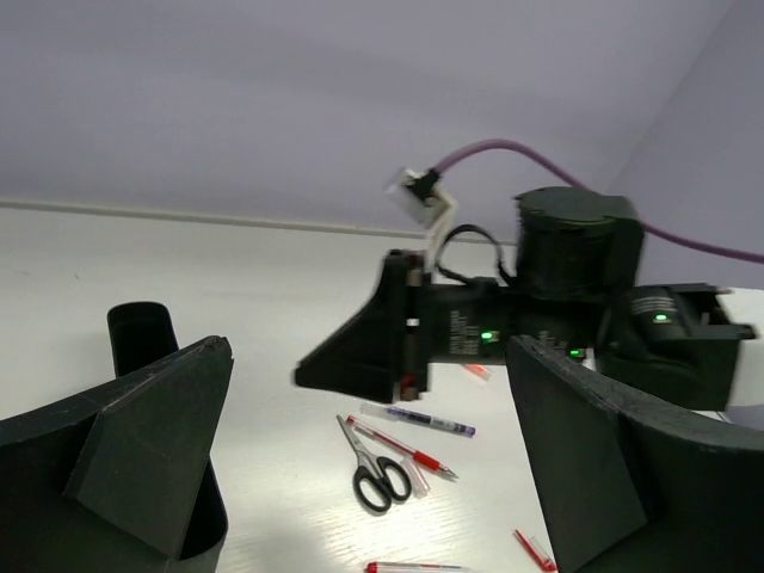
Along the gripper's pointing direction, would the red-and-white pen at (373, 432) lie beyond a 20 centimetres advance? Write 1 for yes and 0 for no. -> 0
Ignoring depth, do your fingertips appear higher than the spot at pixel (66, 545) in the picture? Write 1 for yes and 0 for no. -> 1
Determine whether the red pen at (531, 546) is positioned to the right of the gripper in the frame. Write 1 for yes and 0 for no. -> 1
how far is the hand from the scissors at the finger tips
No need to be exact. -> 38 centimetres
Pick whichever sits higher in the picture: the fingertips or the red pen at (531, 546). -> the fingertips
